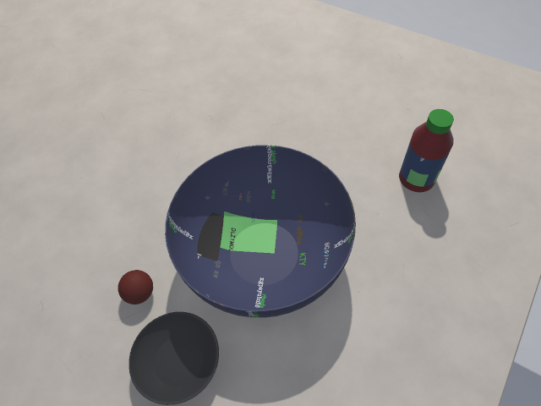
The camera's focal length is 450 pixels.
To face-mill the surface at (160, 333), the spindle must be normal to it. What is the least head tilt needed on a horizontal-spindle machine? 52°.
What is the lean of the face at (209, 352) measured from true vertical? 53°.
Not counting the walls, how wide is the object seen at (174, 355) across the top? 10.0 cm.
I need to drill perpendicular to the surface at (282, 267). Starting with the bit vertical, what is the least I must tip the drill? 0°.
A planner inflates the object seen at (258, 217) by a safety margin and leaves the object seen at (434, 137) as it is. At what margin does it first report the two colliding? 11.8 cm.
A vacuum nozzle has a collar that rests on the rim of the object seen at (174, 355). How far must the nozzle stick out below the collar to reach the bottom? 2.4 cm.
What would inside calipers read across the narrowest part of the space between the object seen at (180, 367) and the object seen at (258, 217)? 2.6 cm.
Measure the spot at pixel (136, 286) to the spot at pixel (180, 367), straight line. 11.0 cm.
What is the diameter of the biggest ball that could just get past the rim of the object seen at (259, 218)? 22.0 cm.
